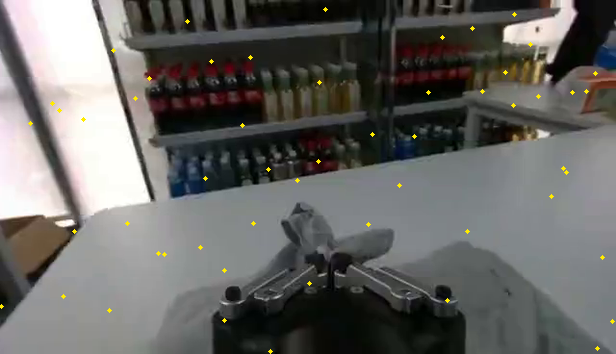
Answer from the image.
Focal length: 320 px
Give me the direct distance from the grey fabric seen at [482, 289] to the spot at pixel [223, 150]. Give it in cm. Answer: approximately 130.2 centimeters
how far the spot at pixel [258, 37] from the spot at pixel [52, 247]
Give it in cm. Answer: approximately 153.3 centimeters
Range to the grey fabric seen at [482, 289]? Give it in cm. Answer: approximately 29.8 centimeters
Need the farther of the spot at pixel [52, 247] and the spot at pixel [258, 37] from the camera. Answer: the spot at pixel [52, 247]
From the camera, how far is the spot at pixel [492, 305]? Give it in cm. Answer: approximately 28.1 centimeters
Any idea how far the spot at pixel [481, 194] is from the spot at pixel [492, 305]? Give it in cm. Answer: approximately 26.6 centimeters
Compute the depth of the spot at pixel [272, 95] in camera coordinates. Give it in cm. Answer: approximately 128.2 centimeters
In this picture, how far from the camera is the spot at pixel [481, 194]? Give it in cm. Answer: approximately 50.4 centimeters
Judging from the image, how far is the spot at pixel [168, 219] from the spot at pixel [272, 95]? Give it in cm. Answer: approximately 88.8 centimeters
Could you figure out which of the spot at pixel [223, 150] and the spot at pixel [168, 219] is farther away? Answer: the spot at pixel [223, 150]
